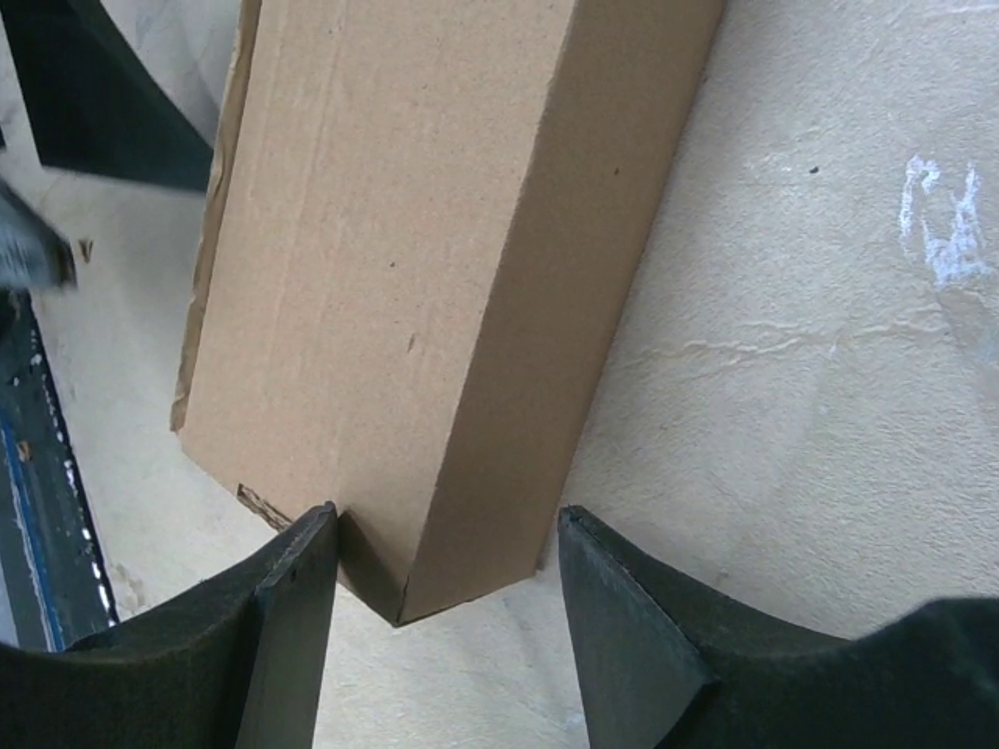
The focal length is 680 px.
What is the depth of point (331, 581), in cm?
12.9
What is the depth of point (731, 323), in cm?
14.6
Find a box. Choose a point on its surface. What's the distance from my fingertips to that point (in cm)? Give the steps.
Where the fingertips would meet: at (451, 504), depth ~ 14.8 cm
Box: at (450, 131), depth ~ 12.8 cm
Forward = object depth - fingertip depth = 12.8 - 14.8 = -2.0 cm
Right of the fingertips ~ 0.0 cm
Down from the fingertips ~ -7.4 cm
Distance = sqrt(forward**2 + right**2 + down**2) = sqrt((-2.0)**2 + 0.0**2 + (-7.4)**2) = 7.7 cm
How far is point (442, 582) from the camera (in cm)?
14.6
